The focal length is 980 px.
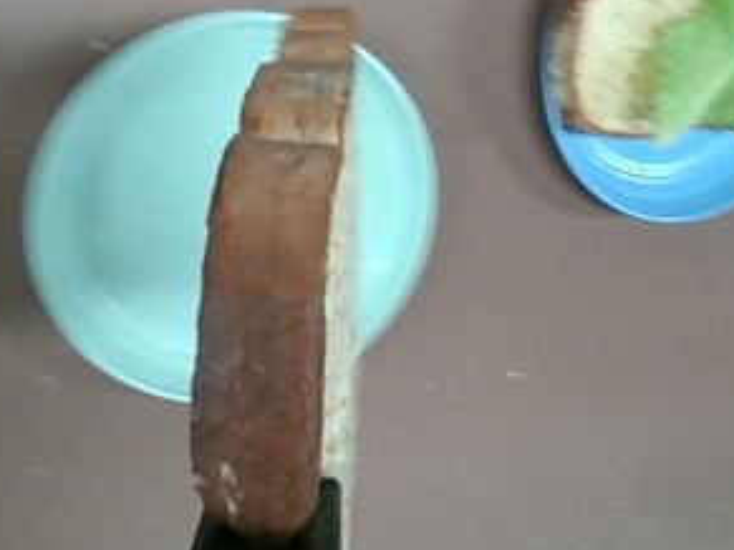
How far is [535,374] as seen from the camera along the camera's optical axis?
60.6 centimetres

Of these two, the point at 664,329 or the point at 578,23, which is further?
the point at 664,329

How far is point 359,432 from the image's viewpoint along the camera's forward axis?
1.876 feet

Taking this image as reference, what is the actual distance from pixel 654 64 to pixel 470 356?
196mm

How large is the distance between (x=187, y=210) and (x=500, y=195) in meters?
0.179

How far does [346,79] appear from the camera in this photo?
0.496ft

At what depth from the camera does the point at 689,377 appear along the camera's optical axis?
0.655 m

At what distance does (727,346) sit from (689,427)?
0.197ft

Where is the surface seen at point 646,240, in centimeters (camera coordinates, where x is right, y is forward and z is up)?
(17.0, 60.1, 2.2)

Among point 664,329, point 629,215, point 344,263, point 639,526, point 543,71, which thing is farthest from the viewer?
point 639,526

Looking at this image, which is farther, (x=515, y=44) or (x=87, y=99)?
(x=515, y=44)

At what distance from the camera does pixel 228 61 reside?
0.451 meters

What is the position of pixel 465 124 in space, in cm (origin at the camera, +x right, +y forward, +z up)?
(5.3, 52.6, 8.2)

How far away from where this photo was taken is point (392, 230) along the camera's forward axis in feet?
1.680

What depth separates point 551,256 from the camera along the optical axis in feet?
1.898

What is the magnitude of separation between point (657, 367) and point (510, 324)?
0.119 meters

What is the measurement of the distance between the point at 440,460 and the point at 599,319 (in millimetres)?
129

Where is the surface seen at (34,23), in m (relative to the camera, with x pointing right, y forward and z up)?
(-0.149, 0.424, 0.112)

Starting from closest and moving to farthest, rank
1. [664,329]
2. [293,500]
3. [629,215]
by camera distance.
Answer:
[293,500], [629,215], [664,329]

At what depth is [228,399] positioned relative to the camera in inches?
4.95

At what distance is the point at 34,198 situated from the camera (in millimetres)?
452

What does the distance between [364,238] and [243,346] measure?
0.390 meters

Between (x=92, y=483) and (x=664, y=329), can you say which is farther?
(x=664, y=329)
